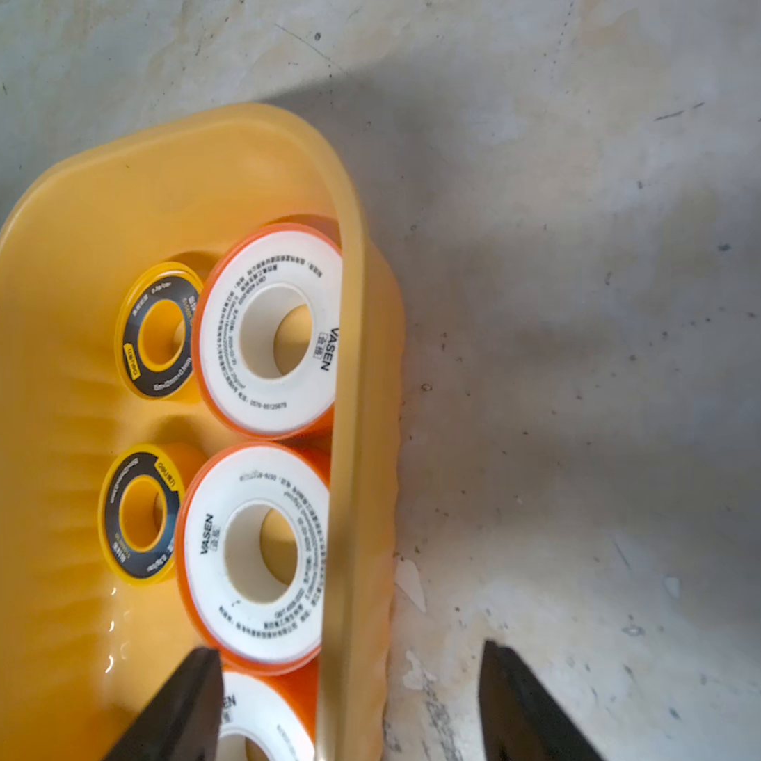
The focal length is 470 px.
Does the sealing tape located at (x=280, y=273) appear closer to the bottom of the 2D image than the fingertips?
No.
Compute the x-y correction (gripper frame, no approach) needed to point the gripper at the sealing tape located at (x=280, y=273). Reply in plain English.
Aligning the claw with the sealing tape located at (x=280, y=273) in the gripper frame takes 20 mm to the left and 54 mm up.
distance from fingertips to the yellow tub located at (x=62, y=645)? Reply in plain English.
Measured at the fingertips, my distance to the yellow tub is 158 mm.
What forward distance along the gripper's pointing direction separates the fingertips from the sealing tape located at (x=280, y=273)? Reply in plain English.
Counting only the direction the gripper points, the sealing tape located at (x=280, y=273) is ahead of the jaw tips by 102 mm.
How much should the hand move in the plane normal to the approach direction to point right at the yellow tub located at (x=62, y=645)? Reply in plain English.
In the gripper's own frame, pointing the fingers straight at the yellow tub located at (x=62, y=645) calls for a shift of 115 mm to the left and 83 mm down.
